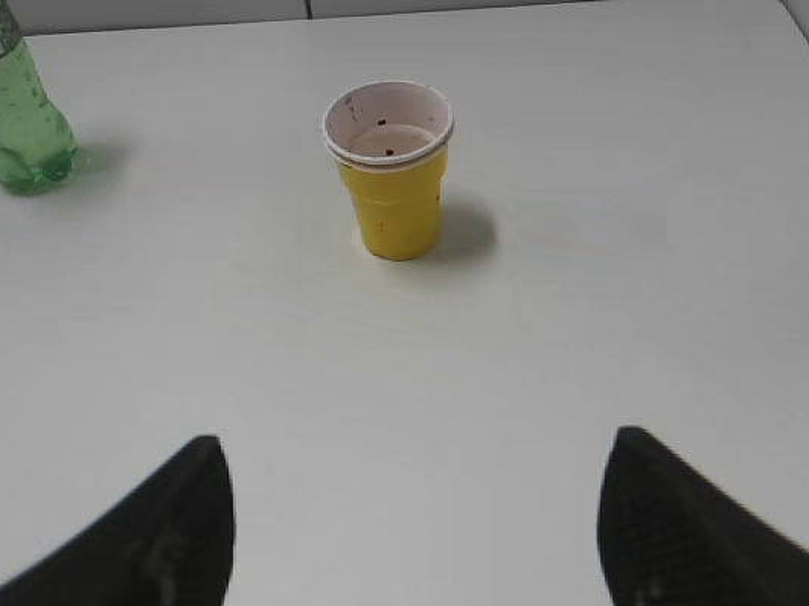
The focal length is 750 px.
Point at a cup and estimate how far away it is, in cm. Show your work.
Pixel: (387, 130)
Endpoints: (371, 252), (393, 82)
Apparent size = sqrt((393 - 371)^2 + (252 - 82)^2) = 171 px
Real size: about 9.7 cm
Depth = focal length * real size / apparent size = 750 * 9.7 / 171 = 42.5 cm
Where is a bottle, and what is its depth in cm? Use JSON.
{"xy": [22, 137], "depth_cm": 47.8}
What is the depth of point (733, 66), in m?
0.556
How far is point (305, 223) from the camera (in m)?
0.474
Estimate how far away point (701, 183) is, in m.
0.477
